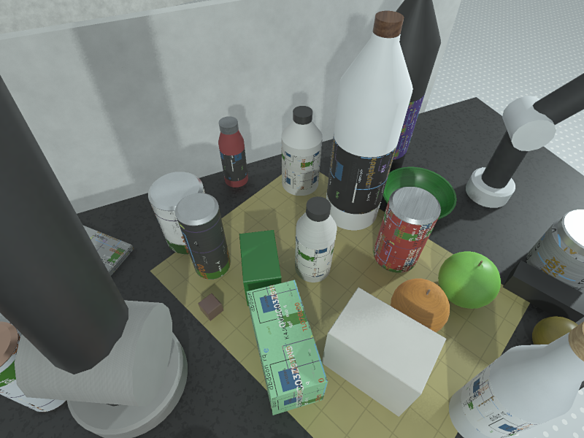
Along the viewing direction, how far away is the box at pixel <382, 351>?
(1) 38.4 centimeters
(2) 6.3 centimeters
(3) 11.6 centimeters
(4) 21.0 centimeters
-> (1)
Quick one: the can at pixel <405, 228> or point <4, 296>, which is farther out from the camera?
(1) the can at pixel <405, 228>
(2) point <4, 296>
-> (1)
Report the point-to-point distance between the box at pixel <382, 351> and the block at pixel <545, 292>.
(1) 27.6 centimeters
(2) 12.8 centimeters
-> (1)
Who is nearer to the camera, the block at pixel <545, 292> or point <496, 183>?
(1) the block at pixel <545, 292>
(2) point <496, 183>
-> (1)
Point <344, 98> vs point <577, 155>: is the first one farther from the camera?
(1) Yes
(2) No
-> (2)
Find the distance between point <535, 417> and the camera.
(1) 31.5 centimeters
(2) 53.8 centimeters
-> (1)
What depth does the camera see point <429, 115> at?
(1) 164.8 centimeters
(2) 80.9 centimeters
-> (2)
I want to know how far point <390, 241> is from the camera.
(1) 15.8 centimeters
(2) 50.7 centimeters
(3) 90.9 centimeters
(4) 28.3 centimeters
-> (2)
